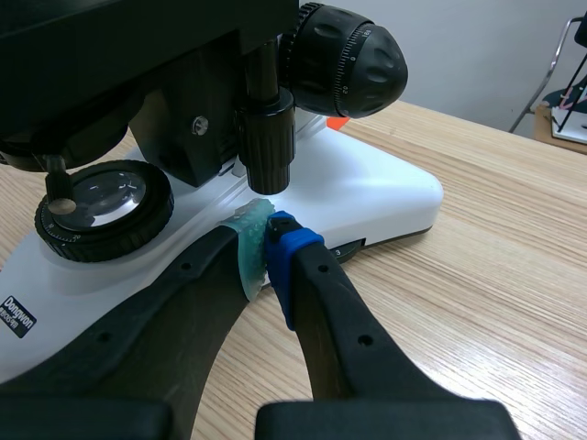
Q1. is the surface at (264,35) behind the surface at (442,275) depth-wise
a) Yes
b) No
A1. b

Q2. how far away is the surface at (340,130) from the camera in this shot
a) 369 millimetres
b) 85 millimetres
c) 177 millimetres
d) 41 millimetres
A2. a

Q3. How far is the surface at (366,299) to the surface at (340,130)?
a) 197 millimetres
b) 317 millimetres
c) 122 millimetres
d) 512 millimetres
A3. a

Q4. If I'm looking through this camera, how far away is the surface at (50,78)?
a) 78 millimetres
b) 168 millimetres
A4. a

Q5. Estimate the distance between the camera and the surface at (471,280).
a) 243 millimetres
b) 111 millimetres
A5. a

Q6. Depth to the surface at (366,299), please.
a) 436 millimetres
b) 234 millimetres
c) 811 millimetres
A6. b

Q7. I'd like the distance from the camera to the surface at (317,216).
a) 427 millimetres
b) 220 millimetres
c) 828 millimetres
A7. b

